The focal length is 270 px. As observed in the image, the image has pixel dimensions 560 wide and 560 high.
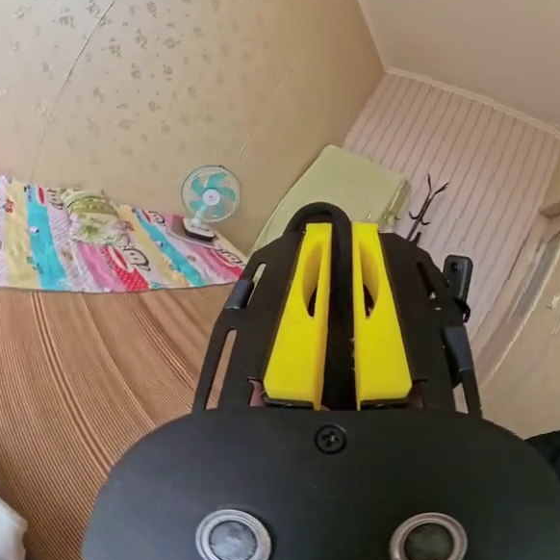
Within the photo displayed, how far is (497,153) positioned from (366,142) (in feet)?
4.744

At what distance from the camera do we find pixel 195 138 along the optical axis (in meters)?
1.566

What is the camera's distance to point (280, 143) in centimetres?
208.6

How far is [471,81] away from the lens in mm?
1784

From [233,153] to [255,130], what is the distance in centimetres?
24.9

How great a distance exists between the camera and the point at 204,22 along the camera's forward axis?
3.536ft

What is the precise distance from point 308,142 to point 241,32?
1.222m

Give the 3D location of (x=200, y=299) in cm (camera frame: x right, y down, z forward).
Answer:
(-33.4, 8.8, 114.9)

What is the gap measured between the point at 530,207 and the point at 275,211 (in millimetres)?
2559

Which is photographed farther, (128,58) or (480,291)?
(480,291)

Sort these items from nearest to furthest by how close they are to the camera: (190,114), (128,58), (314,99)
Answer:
(128,58)
(190,114)
(314,99)

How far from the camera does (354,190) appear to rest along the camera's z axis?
89.03 inches

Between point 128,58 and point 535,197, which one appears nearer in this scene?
point 128,58

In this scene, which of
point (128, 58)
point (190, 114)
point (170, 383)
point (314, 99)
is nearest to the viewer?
point (170, 383)

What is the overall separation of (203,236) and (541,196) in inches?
120.66

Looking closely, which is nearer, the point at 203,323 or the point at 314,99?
the point at 203,323

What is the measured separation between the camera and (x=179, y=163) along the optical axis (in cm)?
159.6

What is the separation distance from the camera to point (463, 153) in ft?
6.895

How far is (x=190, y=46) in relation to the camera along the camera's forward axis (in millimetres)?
1145

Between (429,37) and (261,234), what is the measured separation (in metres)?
2.502

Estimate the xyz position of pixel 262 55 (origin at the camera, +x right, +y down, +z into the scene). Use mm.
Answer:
(-208, -1484, 1451)

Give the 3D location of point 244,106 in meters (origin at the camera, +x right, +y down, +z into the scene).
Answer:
(-0.299, -1.173, 1.651)

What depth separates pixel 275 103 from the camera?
5.906 feet
